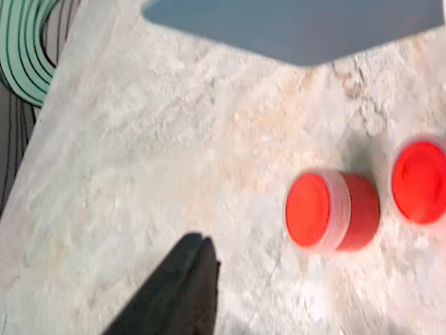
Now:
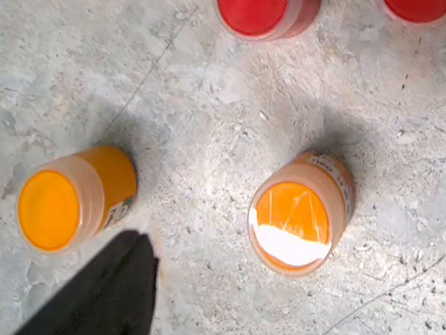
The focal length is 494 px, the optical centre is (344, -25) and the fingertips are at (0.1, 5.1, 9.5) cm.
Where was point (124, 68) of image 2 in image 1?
[249, 286]
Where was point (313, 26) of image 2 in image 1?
[377, 237]
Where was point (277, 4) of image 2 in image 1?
[322, 217]
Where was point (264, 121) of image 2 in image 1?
out of view
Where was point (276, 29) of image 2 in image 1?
[325, 240]
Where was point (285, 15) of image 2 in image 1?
[330, 226]
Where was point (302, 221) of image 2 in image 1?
out of view
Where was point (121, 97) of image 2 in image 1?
[246, 314]
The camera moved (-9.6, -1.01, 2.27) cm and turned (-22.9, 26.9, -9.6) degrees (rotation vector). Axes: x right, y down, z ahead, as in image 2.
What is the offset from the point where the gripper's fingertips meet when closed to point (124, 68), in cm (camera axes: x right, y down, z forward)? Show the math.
In image 1: (249, 286)
Lens distortion: small
Corrected for the turn = (249, 286) rotated by (22.9, -26.9, 9.6) degrees = (-41, 53)
Shift in x = -41 - 124 = -165 px
Pixels from centre = -41 - 344 = -385 px
Depth = (focal length · move right - pixels from centre · move ahead) / shift = (494 · (-9.6) - (-385) · 2.27) / (-165) = (-4742.4 - (-873.95)) / (-165) = -3868.45 / (-165) = 23.4 cm
Right of the camera ≈ -10.5 cm
Down from the camera ≈ 4.1 cm
From the fingertips = (right, down, depth) - fingertips = (-10.5, 4.1, 23.4) - (0.1, 5.1, 9.5) = (-10.6, -1.0, 13.9) cm
Between the fingers? no
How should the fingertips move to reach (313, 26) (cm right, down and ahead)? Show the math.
In image 1: (377, 237)
Lens distortion: small
Corrected for the turn = (377, 237) rotated by (22.9, -26.9, 9.6) degrees = (114, 11)
Shift in x = 114 - 313 = -199 px
Pixels from centre = 114 - 344 = -230 px
Depth = (focal length · move right - pixels from centre · move ahead) / shift = (494 · (-9.6) - (-230) · 2.27) / (-199) = (-4742.4 - (-522.1)) / (-199) = -4220.3 / (-199) = 21.2 cm
Right of the camera ≈ -1.3 cm
Down from the camera ≈ 2.0 cm
From the fingertips = (right, down, depth) - fingertips = (-1.3, 2.0, 21.2) - (0.1, 5.1, 9.5) = (-1.4, -3.1, 11.7) cm
Between the fingers? no
